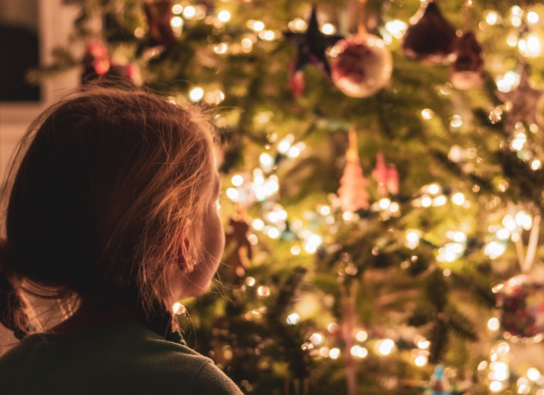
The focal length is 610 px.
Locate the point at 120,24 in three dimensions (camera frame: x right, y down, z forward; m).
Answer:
(-0.37, -0.43, 1.51)

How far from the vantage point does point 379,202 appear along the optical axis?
1.43 meters

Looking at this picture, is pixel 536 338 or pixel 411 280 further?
pixel 411 280

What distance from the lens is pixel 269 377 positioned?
113 cm

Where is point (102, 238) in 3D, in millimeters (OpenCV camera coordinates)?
(-184, 44, 662)

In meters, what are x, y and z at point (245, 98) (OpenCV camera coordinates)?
(-0.06, -0.22, 1.37)

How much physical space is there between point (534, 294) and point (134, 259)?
2.52ft

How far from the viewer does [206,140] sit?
0.78 m

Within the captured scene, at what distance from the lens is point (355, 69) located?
3.86 ft

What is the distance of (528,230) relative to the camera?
4.06 ft

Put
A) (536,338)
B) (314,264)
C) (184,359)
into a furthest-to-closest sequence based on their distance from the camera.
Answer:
(314,264), (536,338), (184,359)

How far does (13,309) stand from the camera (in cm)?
81

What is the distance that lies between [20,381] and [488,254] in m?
1.08

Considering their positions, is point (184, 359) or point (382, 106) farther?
point (382, 106)

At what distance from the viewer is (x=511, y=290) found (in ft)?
3.67

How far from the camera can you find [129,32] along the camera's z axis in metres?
1.43

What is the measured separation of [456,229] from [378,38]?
50 cm

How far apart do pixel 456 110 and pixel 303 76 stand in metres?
0.37

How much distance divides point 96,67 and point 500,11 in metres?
0.93

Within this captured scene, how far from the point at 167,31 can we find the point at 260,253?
0.57 metres

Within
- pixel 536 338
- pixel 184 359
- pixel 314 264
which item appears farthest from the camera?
pixel 314 264

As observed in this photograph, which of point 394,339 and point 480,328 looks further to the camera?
point 394,339

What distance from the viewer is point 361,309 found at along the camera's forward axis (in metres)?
1.46
